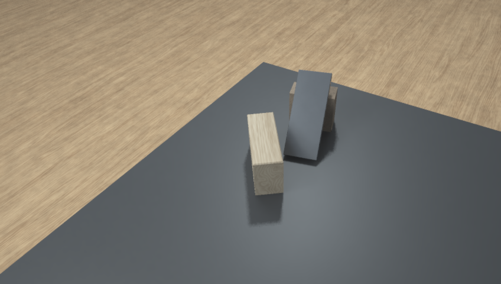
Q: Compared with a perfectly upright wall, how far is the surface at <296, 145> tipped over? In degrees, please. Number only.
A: 47
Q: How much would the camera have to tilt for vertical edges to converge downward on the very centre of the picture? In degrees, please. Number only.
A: 48
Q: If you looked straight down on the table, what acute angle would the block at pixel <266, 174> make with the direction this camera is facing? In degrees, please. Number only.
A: 1
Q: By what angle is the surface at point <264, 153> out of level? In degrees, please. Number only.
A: 0
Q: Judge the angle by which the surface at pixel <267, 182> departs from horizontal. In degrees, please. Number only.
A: 90
